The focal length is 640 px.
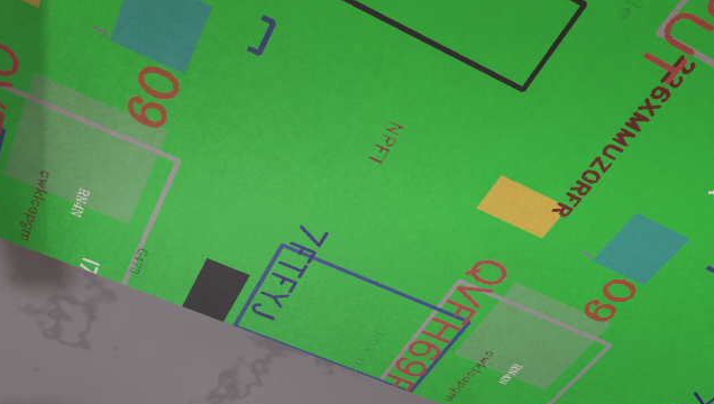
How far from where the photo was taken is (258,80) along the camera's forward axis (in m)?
0.077

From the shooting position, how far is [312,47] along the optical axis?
0.075 metres

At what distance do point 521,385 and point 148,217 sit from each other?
0.213 feet

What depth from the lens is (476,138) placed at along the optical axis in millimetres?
82

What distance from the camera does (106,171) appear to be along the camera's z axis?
83 millimetres

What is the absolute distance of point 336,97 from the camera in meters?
0.078

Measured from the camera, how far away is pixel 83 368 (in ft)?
0.383

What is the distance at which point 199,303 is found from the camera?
96mm

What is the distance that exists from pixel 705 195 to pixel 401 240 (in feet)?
0.132

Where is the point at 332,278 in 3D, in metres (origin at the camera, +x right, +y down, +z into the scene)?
(-0.004, 0.011, 0.094)

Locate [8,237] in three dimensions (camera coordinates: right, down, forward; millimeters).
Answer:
(-49, 5, 88)

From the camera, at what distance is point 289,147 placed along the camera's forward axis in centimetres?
8.2

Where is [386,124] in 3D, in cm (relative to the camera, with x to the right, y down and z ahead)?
(0.4, -1.0, 8.0)

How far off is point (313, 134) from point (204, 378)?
0.199 feet

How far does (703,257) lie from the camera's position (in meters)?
0.093
